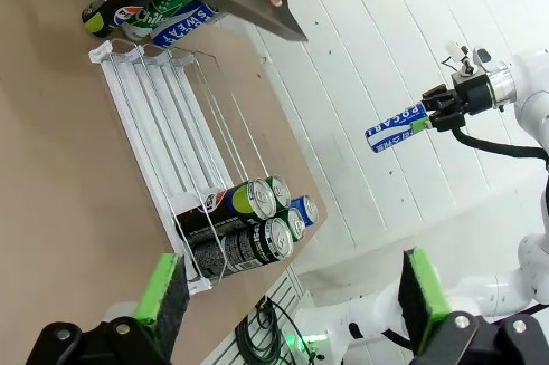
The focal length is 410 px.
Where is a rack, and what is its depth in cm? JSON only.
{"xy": [188, 155], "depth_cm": 66.3}
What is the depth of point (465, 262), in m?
1.694
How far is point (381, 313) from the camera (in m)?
0.888
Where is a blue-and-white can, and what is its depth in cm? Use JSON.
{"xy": [397, 128], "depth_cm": 75.5}
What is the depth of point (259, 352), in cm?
83.2
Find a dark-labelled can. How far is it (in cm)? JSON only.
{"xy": [263, 245], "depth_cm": 49.0}
